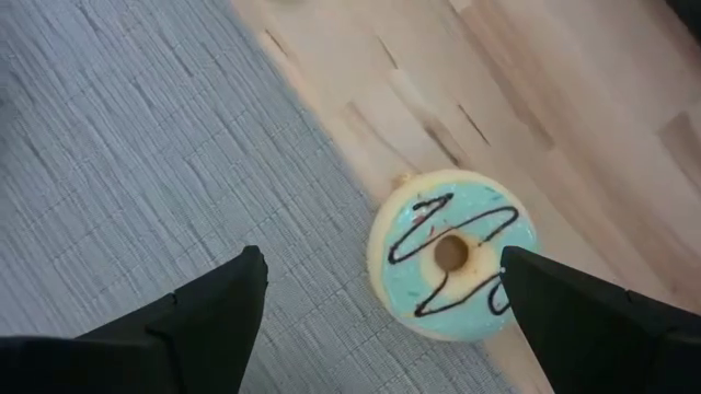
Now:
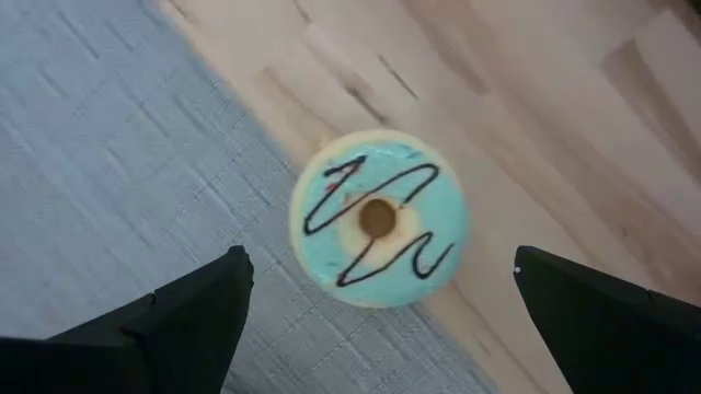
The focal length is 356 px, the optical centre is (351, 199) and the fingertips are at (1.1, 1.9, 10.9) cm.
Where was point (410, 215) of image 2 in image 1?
[487, 253]
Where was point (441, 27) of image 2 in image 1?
[517, 86]
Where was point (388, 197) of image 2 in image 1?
[467, 234]
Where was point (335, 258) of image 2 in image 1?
[416, 288]
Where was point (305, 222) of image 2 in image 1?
[391, 250]
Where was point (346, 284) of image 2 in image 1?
[424, 314]
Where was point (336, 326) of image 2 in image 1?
[395, 356]
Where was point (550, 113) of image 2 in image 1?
[609, 170]
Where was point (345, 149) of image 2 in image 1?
[433, 185]
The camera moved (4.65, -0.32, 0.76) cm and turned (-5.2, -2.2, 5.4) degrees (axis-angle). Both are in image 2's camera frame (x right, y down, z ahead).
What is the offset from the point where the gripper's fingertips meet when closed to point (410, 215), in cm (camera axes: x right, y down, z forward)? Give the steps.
Match in image 1: (487, 253)
Lens distortion: small
With the camera's turn undone = (487, 253) rotated by (5.2, 2.2, -5.4) degrees = (505, 207)
Parallax in x = 505 − 410 = 95 px
Pixels from centre = 505 − 351 = 154 px
Depth = (focal length × move right − pixels from centre × move ahead) ÷ parallax = (356 × 4.65 − 154 × 0.76) ÷ 95 = (1655.4 − 117.04) ÷ 95 = 1538.36 ÷ 95 = 16.2 cm
Right of the camera = (x − centre x) × depth ÷ focal length = (410 − 351) × 16.2 ÷ 356 = 2.7 cm
Down from the camera = (y − centre y) × depth ÷ focal length = (215 − 199) × 16.2 ÷ 356 = 0.7 cm
From the fingertips = (right, down, depth) − fingertips = (2.7, 0.7, 16.2) − (1.1, 1.9, 10.9) = (1.6, -1.2, 5.3) cm
Is that point where the fingertips would close? no
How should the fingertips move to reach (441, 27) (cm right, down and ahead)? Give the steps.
Match in image 1: (517, 86)
Lens distortion: small
With the camera's turn undone = (517, 86) rotated by (5.2, 2.2, -5.4) degrees = (527, 30)
Parallax in x = 527 − 441 = 86 px
Pixels from centre = 527 − 351 = 176 px
Depth = (focal length × move right − pixels from centre × move ahead) ÷ parallax = (356 × 4.65 − 176 × 0.76) ÷ 86 = (1655.4 − 133.76) ÷ 86 = 1521.64 ÷ 86 = 17.7 cm
Right of the camera = (x − centre x) × depth ÷ focal length = (441 − 351) × 17.7 ÷ 356 = 4.5 cm
Down from the camera = (y − centre y) × depth ÷ focal length = (27 − 199) × 17.7 ÷ 356 = -8.6 cm
From the fingertips = (right, down, depth) − fingertips = (4.5, -8.6, 17.7) − (1.1, 1.9, 10.9) = (3.4, -10.5, 6.8) cm
Is that point where the fingertips would close? no
